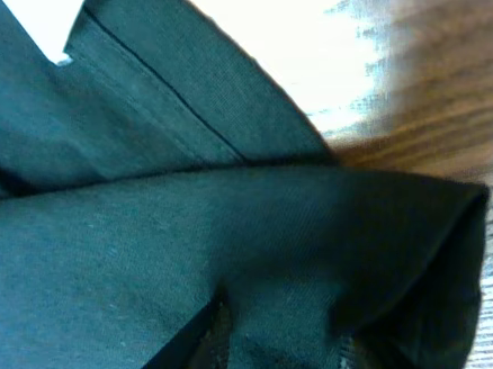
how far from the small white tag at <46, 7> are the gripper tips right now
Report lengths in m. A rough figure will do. Around 0.09 metres to the small white tag at <46, 7>.
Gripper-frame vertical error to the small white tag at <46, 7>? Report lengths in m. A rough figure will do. In the gripper's frame, the vertical correction needed to align with the small white tag at <46, 7> is 0.07 metres up.
